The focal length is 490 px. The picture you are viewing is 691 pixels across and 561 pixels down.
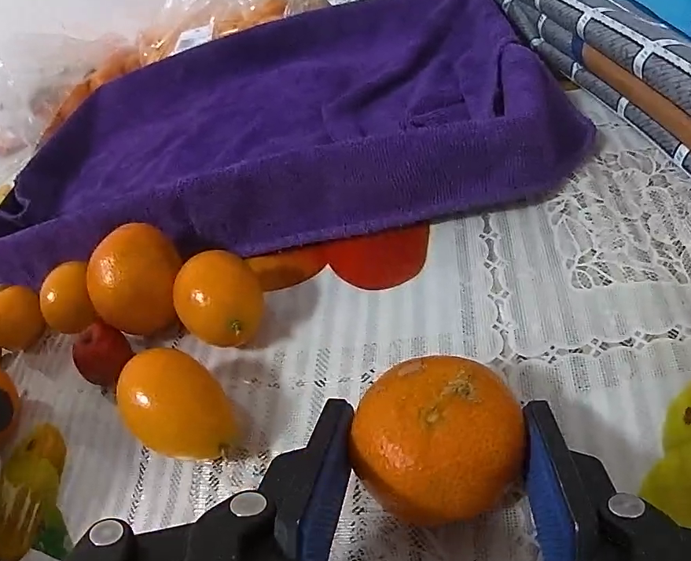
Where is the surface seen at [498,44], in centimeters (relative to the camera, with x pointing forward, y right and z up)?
(19.7, 6.6, 11.1)

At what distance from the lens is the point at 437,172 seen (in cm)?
16.3

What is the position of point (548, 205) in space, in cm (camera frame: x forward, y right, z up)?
(16.9, 7.6, 2.9)

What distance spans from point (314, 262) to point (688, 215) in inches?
5.68

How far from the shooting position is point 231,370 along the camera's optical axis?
16.3cm

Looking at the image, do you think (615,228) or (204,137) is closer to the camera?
(615,228)

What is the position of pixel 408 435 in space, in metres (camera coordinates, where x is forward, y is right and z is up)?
(0.094, 0.012, -0.031)

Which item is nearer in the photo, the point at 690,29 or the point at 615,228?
the point at 615,228

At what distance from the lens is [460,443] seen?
0.296ft

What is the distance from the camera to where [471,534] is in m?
0.10

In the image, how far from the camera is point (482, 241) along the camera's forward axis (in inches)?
6.57

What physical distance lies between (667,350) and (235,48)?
13.48 inches

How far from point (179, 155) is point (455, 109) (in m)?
0.17

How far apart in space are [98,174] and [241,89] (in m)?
0.12

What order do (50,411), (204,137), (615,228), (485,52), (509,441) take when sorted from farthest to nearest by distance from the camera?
(204,137)
(485,52)
(50,411)
(615,228)
(509,441)

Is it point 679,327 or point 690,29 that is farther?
point 690,29

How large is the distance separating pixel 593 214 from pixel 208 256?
0.14 meters

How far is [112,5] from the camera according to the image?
18.25 inches

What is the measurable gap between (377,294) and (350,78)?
0.17 meters

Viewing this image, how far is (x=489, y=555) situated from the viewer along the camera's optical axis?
98 mm

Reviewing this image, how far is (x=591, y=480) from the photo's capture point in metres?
0.08

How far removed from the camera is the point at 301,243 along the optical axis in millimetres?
188

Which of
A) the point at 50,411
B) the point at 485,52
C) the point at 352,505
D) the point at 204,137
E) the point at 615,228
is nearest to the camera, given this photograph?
the point at 352,505
